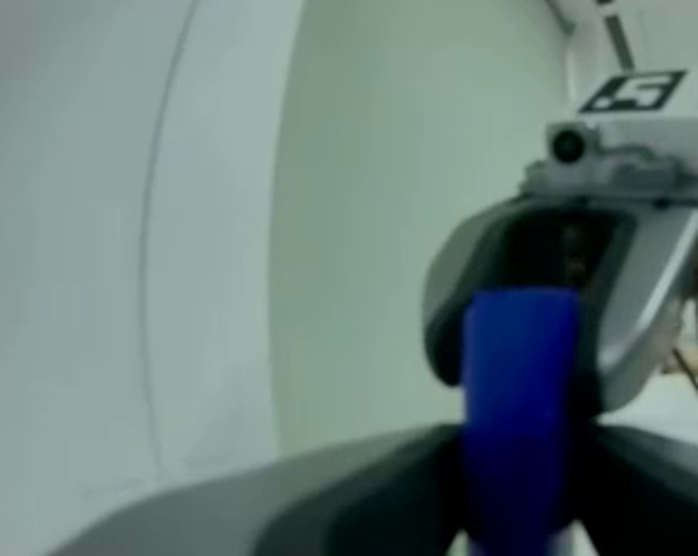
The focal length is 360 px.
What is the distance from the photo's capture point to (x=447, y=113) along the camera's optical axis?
2.416 ft

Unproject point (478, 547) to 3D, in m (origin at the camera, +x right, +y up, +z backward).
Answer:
(0.029, -0.078, -0.088)

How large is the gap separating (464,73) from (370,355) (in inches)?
27.38

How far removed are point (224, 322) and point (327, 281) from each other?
0.834ft

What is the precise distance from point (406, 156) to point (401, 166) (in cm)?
2.5

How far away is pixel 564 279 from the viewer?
0.452 ft

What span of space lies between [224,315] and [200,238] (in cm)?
5.9

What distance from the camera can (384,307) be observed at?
609 mm

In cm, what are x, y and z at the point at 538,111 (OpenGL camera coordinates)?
(64.5, 62.0, -110.5)

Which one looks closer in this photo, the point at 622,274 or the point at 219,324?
the point at 622,274

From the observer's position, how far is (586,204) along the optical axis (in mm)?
126

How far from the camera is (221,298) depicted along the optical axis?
297 mm

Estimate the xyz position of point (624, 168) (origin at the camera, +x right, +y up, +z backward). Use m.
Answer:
(0.114, 0.048, -0.119)

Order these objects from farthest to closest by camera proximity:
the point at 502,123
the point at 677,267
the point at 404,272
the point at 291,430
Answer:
the point at 502,123
the point at 404,272
the point at 291,430
the point at 677,267

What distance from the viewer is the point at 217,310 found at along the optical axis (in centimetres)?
29.4

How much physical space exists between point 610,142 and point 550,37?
1.686 metres

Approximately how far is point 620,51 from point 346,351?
2.641m

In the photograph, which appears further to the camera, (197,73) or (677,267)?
(197,73)

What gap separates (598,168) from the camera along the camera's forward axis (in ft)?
0.424

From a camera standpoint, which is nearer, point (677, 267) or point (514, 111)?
point (677, 267)

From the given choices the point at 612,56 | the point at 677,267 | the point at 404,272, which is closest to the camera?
the point at 677,267

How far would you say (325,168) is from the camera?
541 mm

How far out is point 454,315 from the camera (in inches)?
4.14
